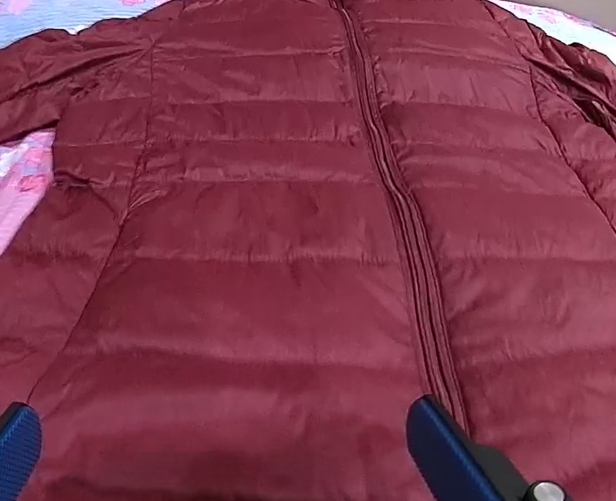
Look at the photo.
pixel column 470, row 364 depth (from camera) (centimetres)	19
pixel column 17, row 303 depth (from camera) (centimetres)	19
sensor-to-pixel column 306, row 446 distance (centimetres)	15
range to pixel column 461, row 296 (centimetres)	22
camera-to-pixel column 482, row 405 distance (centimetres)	17
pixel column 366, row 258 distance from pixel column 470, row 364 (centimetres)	7
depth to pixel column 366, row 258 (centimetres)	23
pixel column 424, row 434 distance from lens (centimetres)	10
